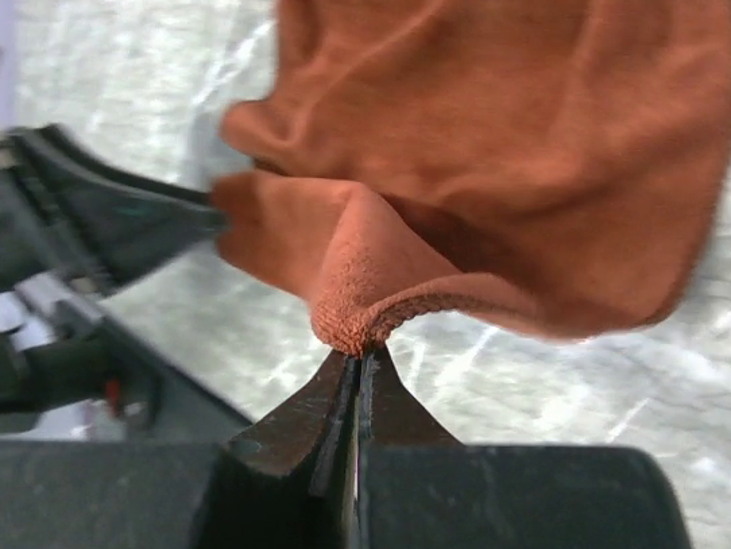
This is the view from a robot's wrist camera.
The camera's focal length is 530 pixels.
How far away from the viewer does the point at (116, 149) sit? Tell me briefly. About 19.5 inches.
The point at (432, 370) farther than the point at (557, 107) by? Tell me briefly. 2.6 inches more distance.
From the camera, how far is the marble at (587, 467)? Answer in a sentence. I'd estimate 1.3 inches.
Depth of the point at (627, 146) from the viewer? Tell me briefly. 8.6 inches.
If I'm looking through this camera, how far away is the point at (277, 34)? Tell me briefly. Maybe 13.0 inches.
